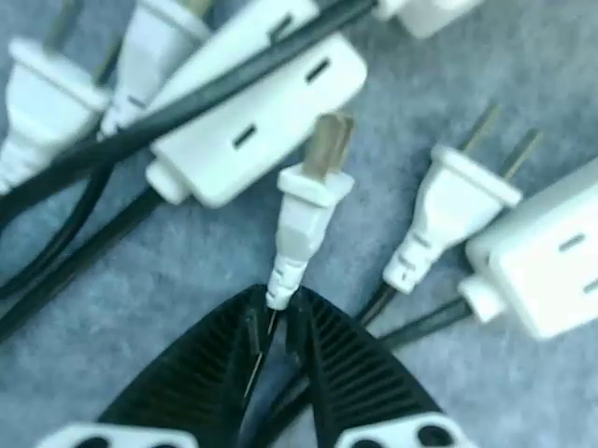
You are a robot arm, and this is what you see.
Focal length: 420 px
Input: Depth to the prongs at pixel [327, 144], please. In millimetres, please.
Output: Roughly 98 mm.
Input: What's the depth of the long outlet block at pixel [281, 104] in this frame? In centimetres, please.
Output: Roughly 10.0 cm.
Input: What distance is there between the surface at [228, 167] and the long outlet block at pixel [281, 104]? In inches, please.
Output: Roughly 0.8 in.
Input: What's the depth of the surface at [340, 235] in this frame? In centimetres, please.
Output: Roughly 12.3 cm.
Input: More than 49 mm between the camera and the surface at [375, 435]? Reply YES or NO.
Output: YES.
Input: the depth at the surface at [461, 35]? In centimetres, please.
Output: Roughly 11.1 cm.
